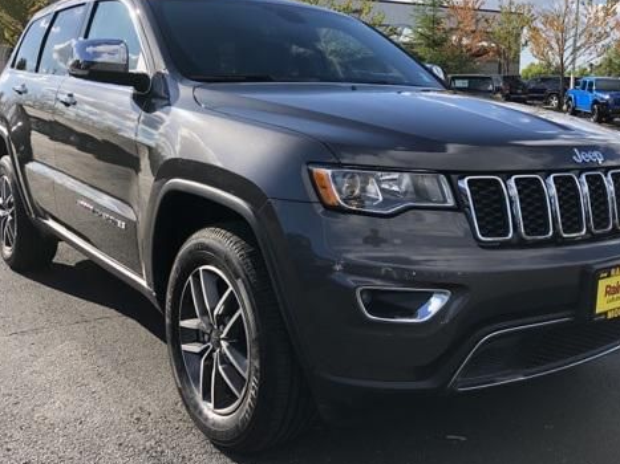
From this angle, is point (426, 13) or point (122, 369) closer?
point (122, 369)

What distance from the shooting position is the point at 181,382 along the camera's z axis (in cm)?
319

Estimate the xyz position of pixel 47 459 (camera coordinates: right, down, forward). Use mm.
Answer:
(-990, 858, 2883)

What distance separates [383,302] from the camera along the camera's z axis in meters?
2.37

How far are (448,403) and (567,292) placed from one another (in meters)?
1.03

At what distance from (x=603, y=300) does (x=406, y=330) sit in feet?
2.58

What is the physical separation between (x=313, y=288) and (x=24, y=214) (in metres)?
3.44

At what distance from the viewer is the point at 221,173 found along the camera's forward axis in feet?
8.97

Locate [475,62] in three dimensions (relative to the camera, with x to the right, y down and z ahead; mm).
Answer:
(7889, -8047, 35428)

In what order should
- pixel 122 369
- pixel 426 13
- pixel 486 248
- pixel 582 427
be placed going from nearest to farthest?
pixel 486 248, pixel 582 427, pixel 122 369, pixel 426 13

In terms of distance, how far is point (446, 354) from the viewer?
93.9 inches

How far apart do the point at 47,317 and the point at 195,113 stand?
6.91ft

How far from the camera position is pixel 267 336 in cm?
259

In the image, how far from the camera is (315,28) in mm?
4054

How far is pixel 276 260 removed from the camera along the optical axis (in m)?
2.49

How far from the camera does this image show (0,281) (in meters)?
5.26

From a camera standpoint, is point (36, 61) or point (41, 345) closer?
point (41, 345)

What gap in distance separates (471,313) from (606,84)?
26.6 m

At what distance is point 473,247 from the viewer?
7.83 ft

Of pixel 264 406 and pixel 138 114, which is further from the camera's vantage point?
pixel 138 114

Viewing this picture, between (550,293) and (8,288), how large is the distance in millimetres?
3836

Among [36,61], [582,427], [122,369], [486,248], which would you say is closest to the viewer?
[486,248]

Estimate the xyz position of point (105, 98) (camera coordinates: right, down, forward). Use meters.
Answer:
(-0.99, -0.65, 3.67)
